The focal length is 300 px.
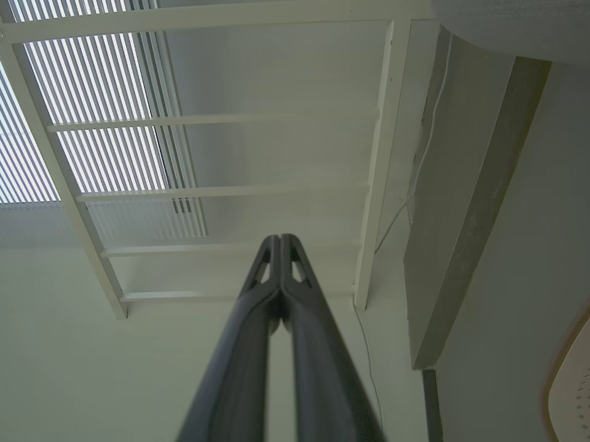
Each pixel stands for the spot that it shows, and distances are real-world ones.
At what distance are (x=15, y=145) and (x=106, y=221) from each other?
1.352 feet

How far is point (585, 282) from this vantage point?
51.1 cm

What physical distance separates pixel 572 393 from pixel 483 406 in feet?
1.512

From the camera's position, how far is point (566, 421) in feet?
1.340

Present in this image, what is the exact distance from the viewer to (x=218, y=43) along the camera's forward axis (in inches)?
31.10

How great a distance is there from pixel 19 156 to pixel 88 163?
1.411 ft

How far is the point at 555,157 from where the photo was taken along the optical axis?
1.830 feet

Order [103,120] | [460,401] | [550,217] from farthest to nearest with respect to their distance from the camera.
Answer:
[460,401] → [103,120] → [550,217]

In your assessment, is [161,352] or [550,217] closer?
[550,217]

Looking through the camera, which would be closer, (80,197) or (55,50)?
(55,50)

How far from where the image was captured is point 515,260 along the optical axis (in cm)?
66.9

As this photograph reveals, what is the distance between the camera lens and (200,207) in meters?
1.001

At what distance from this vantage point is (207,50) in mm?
795

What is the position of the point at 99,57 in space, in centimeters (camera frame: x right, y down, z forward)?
(-47.8, -40.4, 68.8)

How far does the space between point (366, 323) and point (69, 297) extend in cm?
106.3

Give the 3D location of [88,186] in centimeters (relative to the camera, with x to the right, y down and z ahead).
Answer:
(-61.0, -10.3, 83.8)

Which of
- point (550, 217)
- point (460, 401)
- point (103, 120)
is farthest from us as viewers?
point (460, 401)

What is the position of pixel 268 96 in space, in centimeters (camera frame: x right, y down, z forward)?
(-7.6, -36.9, 87.9)

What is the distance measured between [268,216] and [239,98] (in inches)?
16.45

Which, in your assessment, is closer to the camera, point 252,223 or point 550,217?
point 550,217

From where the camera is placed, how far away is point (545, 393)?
0.422 m

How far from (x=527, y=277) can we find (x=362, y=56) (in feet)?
2.218

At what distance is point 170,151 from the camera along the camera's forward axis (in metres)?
0.820
